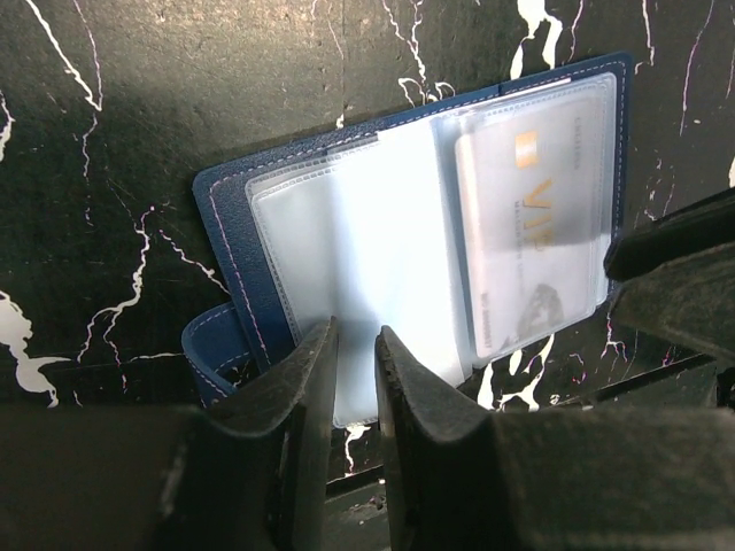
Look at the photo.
(1) Could you figure out which of point 17,336 and point 564,125 is farther away?
Solution: point 564,125
(2) How far from the camera would you say point 335,488 is?
Solution: 18.7 centimetres
(3) What's the depth to point 454,148?
Solution: 14.0 centimetres
(4) nearer the camera? point 38,262 or point 383,253
Solution: point 38,262
(5) What distance is point 20,350 from the camera at?
Solution: 11.9 centimetres
(6) What's the distance between point 335,488 and point 17,336?
Solution: 12.8 centimetres
